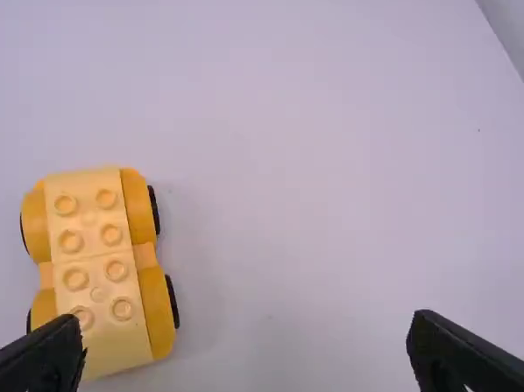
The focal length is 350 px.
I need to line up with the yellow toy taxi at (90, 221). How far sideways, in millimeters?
67 millimeters to the left
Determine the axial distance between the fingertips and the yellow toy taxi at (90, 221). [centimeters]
5.8 centimeters
